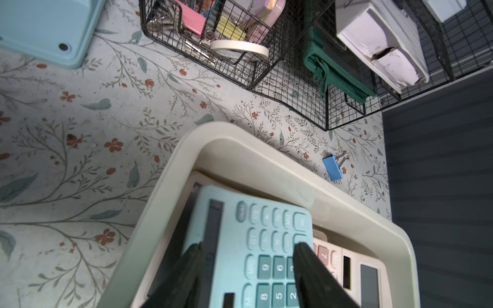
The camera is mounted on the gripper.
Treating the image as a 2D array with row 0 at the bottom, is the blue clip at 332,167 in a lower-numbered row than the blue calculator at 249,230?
No
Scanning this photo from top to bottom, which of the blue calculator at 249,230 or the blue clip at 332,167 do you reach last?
The blue calculator
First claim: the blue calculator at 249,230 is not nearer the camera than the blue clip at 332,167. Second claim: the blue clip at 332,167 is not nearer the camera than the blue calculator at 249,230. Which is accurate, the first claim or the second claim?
The second claim
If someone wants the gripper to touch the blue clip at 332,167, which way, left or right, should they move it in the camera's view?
Right
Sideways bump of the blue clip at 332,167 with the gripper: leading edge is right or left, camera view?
Right
